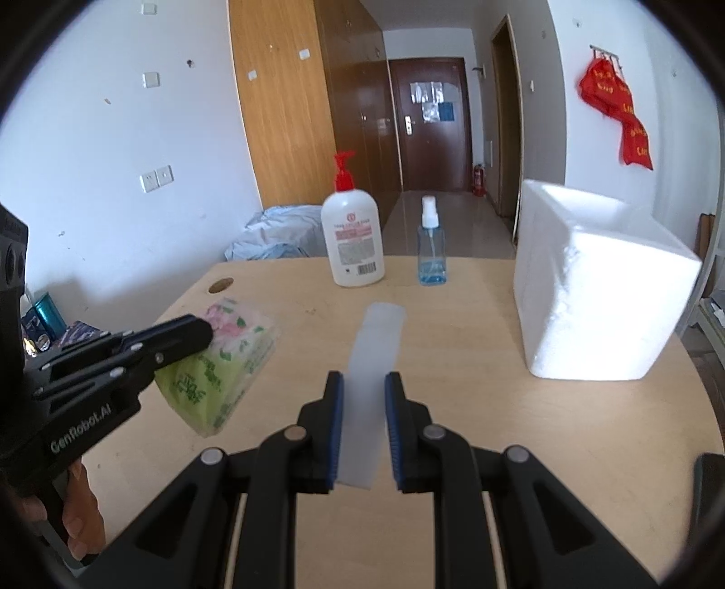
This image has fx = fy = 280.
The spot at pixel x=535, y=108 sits 117.8 centimetres from the camera.
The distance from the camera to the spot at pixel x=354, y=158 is 170.0 centimetres.
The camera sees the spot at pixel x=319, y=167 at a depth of 147.3 centimetres.
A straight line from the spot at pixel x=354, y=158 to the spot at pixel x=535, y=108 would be 131.9 centimetres long.
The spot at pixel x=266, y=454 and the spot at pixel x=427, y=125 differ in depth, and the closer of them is the spot at pixel x=266, y=454.
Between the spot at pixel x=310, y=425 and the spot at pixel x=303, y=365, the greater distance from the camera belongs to the spot at pixel x=303, y=365.
